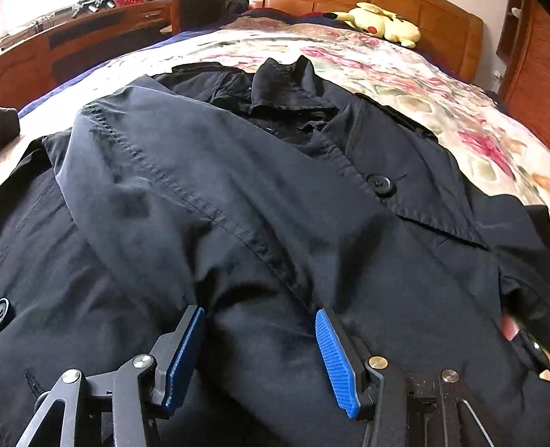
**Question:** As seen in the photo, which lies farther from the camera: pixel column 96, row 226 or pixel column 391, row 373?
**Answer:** Pixel column 96, row 226

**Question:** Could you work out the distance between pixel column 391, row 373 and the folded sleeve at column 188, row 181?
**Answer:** 118 mm

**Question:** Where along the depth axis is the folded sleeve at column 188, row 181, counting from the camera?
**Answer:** 121 mm

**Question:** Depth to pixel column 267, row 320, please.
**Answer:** 96 mm

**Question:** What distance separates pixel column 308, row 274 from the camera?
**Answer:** 108 mm

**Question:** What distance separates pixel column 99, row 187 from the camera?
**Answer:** 112 mm

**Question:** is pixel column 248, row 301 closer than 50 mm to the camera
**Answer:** No

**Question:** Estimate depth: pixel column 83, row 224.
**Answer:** 106 mm

